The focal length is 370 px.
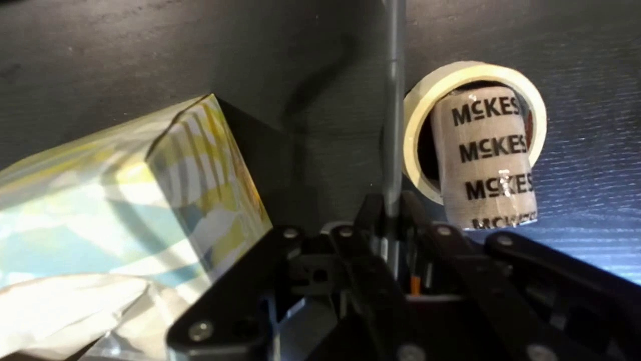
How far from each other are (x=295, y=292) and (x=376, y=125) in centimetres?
16.3

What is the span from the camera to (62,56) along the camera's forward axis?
0.681 ft

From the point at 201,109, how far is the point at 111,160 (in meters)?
0.079

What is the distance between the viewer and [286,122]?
0.235 m

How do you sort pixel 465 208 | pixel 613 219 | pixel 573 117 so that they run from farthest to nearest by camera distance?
1. pixel 613 219
2. pixel 573 117
3. pixel 465 208

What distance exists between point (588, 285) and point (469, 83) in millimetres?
145

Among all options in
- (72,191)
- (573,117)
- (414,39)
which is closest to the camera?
(72,191)

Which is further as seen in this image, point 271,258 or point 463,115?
point 463,115

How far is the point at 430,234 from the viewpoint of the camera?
0.418 ft

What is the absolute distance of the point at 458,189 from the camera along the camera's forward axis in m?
0.204

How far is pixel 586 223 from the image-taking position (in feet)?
0.961

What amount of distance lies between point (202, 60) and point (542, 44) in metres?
0.213

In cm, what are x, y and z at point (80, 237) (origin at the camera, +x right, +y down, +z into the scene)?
(-7.2, 1.7, 11.0)

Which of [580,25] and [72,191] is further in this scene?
[580,25]

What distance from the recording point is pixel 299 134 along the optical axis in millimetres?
239

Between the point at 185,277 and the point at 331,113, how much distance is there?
147 mm

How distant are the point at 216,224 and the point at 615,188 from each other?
30.1 cm

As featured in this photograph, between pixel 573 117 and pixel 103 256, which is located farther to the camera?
pixel 573 117

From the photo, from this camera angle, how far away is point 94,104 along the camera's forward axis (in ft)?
0.718

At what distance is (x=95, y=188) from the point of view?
10.6 centimetres

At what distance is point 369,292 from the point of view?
3.56 inches

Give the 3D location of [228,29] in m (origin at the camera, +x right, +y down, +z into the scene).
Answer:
(-0.054, -0.088, 0.212)

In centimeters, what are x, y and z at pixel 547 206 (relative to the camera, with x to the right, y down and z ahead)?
(17.3, 1.9, 28.2)
